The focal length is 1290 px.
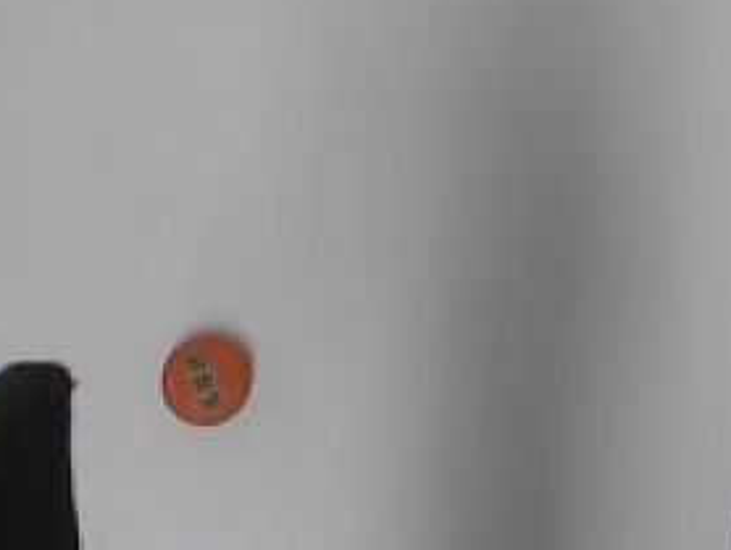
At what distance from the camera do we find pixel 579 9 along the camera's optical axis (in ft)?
1.451

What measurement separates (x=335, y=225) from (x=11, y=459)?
335 millimetres

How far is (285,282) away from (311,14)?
0.093 m

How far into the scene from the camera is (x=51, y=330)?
1.423 feet

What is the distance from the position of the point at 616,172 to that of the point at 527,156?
0.031 metres

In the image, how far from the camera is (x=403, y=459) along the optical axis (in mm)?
431

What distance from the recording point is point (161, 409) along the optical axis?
0.432 meters

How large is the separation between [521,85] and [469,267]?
0.066 meters

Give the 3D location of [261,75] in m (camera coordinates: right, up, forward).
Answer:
(-0.036, 0.068, 0.440)

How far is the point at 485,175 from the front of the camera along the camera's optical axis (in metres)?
0.438

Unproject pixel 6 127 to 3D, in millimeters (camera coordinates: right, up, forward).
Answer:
(-120, 50, 438)

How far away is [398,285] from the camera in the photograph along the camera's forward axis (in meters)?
0.435

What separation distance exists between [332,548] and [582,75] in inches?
7.10

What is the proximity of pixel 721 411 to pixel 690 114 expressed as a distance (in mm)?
102

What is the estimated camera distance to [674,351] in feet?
1.425

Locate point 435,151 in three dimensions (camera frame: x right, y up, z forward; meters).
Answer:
(0.024, 0.042, 0.439)

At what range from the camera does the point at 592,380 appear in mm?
434

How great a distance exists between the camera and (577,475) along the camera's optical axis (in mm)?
431
